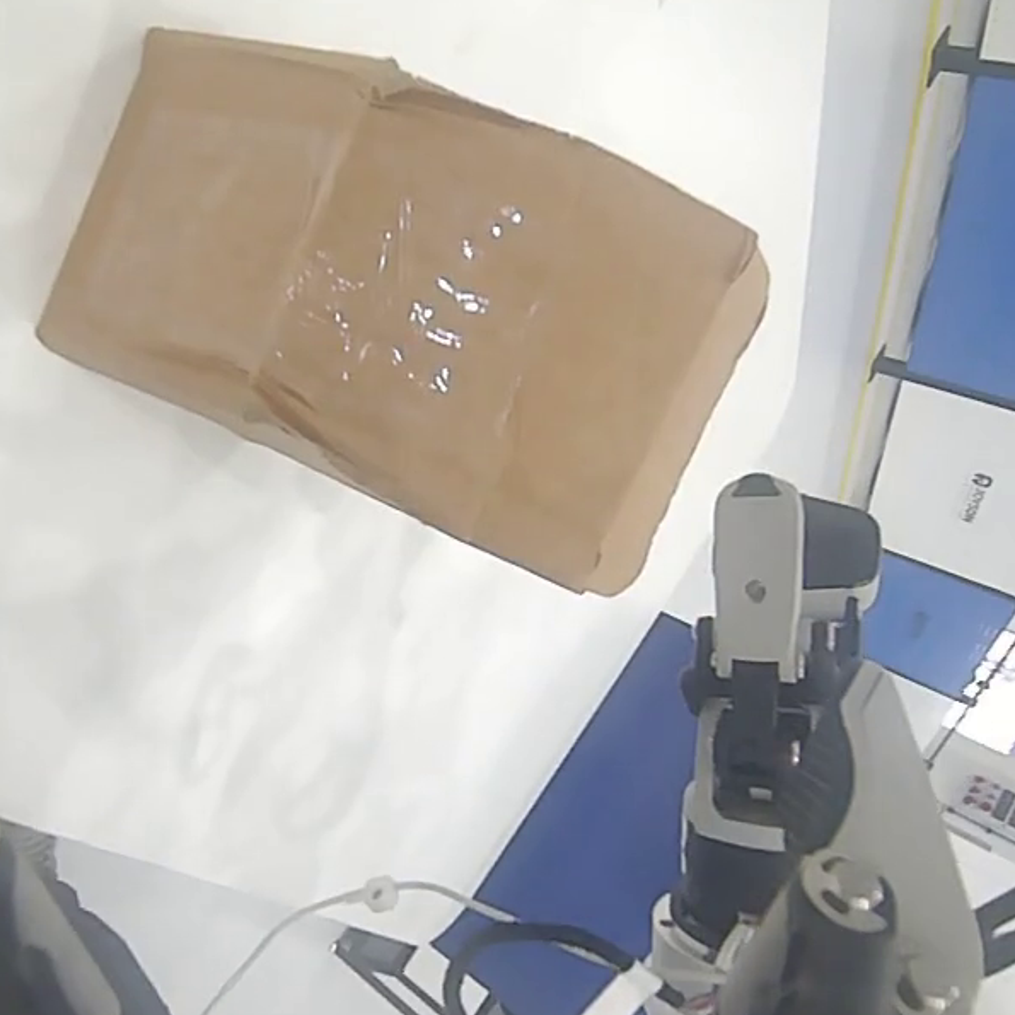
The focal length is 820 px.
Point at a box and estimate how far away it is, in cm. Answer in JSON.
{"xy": [418, 290], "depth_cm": 15.8}
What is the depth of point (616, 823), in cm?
72.2
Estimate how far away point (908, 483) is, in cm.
431.0
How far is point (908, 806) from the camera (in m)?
0.10
